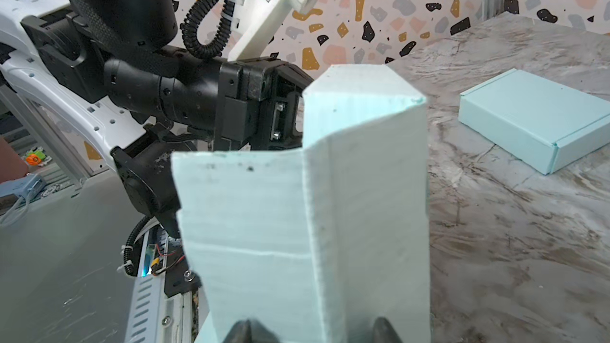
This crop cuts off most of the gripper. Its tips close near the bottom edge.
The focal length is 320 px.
Input: How far do the arm's fingertips sit from the teal box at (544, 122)? Give it in cm. Just the number.
Output: 41.7
